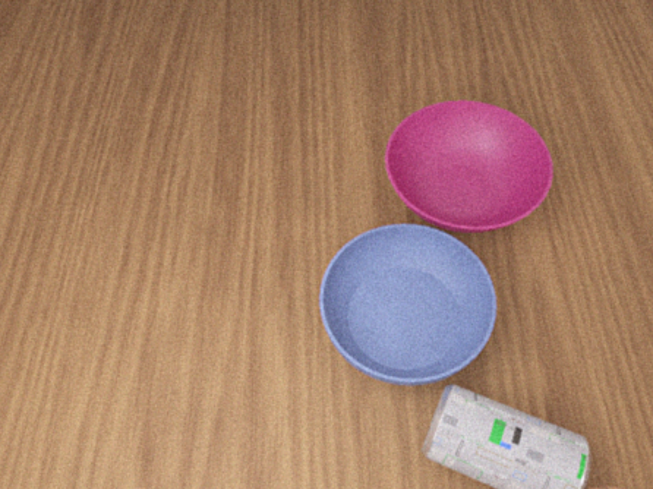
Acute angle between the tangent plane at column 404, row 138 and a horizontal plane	63°
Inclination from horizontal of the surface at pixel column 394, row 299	0°
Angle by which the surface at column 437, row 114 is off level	65°
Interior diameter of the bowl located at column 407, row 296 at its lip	15.8 centimetres
